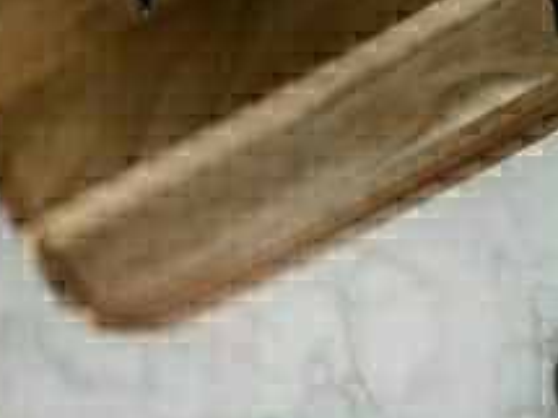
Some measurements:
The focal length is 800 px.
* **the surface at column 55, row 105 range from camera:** 42.6 cm.
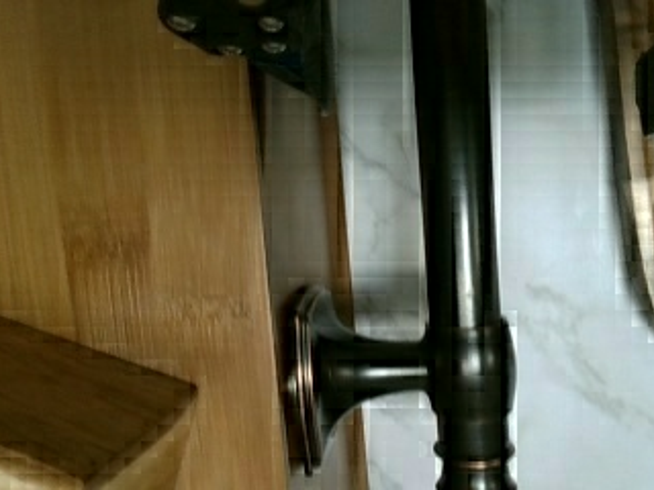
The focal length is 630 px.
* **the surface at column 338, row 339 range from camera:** 18.6 cm.
